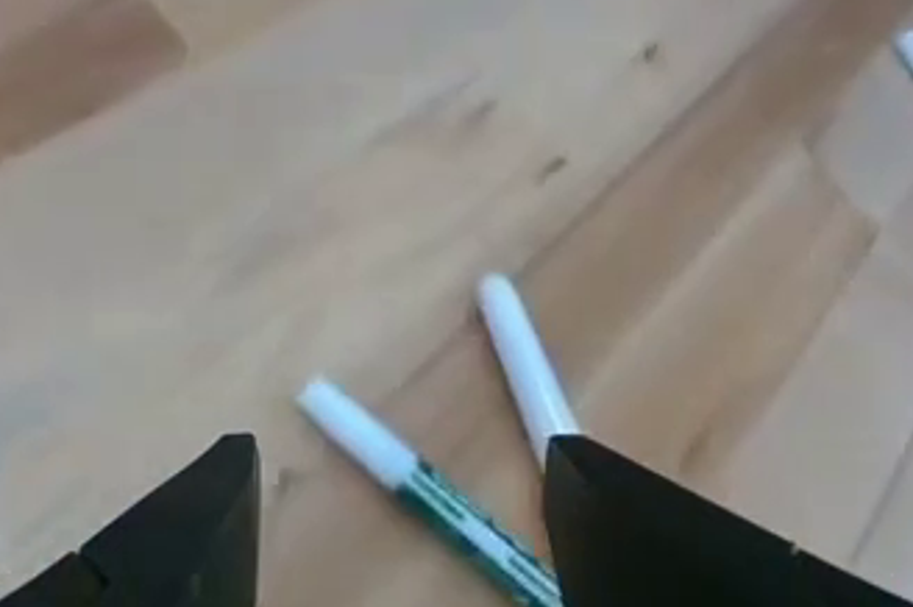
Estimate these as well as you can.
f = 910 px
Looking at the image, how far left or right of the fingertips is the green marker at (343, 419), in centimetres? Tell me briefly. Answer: I'd say 0.7cm left.
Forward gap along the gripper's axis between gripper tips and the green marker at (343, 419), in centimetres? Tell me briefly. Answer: Around 8.7cm to go.
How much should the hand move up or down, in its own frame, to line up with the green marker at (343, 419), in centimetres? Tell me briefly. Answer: It's 3.3cm down in the gripper's frame.
